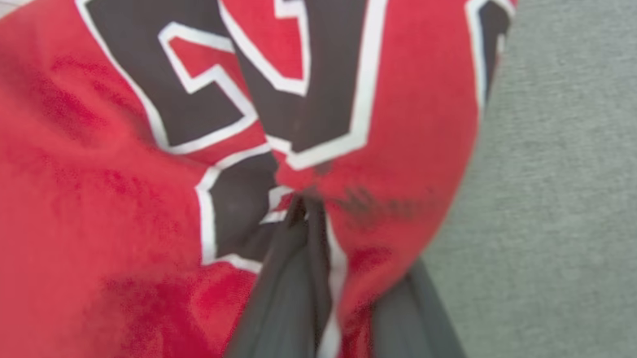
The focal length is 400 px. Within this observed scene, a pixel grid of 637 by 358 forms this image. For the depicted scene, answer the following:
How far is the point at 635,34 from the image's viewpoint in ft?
0.457

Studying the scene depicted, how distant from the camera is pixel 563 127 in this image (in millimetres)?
137

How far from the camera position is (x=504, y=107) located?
138 mm

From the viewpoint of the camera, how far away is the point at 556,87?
139 mm

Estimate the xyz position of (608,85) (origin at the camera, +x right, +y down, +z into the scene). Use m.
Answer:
(0.108, -0.035, 0.138)

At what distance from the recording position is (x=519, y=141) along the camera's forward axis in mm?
138

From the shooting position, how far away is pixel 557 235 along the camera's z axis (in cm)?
13.5

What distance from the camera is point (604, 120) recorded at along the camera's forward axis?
5.39 inches

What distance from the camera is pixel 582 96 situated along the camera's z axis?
138 millimetres

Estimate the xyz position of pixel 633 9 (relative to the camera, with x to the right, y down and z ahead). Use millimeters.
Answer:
(122, -66, 140)

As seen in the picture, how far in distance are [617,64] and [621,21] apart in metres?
0.018

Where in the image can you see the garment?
[64,198]
